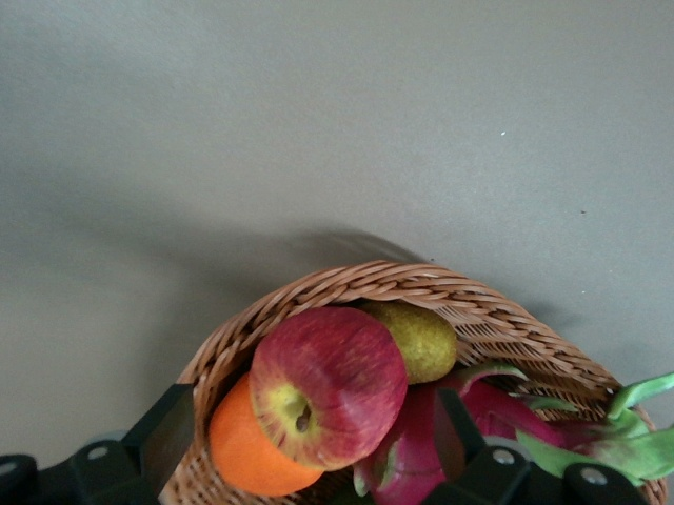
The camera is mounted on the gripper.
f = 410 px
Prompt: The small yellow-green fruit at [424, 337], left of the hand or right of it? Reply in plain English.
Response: It's right for the small yellow-green fruit at [424, 337].

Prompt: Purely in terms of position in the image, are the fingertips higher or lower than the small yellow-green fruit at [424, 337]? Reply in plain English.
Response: In the image, the fingertips appear lower than the small yellow-green fruit at [424, 337].

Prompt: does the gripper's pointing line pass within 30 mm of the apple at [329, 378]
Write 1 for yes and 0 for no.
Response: 1

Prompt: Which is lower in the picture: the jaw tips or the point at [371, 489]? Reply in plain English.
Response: The point at [371, 489] is lower in the picture.

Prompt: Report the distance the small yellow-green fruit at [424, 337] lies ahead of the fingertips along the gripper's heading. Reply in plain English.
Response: Estimated 59 mm.

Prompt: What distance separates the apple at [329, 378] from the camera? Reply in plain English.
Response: Close to 164 mm.

